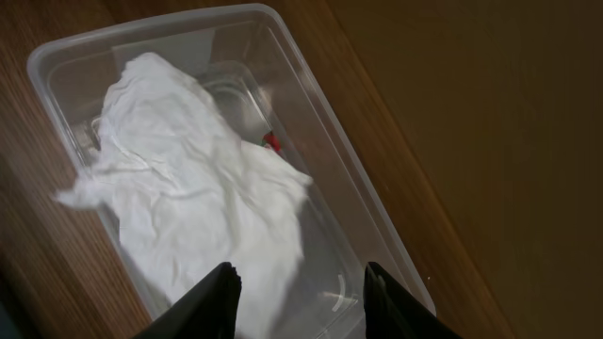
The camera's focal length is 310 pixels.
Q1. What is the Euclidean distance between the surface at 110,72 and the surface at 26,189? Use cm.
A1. 12.4 cm.

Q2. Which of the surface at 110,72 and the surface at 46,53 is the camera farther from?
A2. The surface at 110,72.

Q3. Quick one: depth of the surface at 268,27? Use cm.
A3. 27.9 cm.

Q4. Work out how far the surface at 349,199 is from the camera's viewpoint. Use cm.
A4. 29.8 cm.

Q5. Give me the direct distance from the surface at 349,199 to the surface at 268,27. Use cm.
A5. 17.7 cm.

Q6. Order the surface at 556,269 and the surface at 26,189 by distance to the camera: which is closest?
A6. The surface at 26,189.

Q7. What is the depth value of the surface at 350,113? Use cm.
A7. 40.8 cm.

